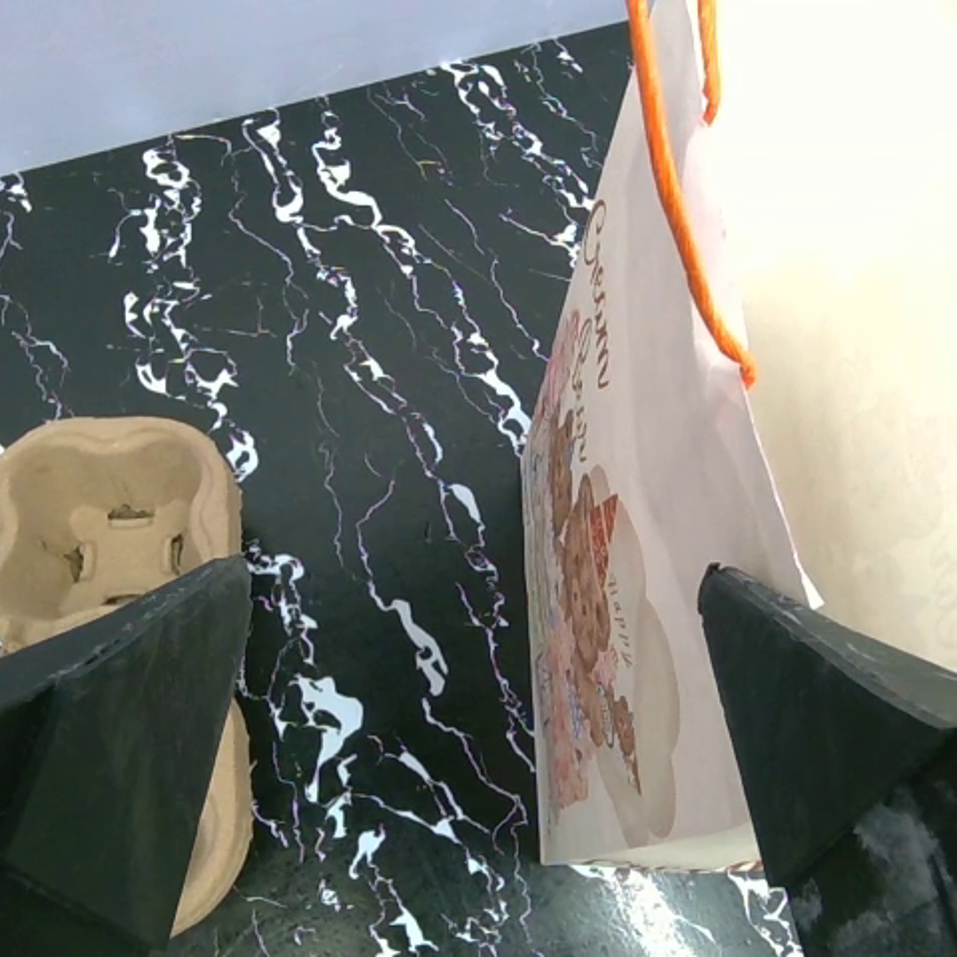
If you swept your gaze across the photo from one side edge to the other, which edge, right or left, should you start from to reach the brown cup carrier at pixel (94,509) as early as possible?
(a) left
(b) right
a
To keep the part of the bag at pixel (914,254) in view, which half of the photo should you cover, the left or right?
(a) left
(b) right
a
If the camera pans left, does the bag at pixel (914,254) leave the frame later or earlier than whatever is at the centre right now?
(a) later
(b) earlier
b
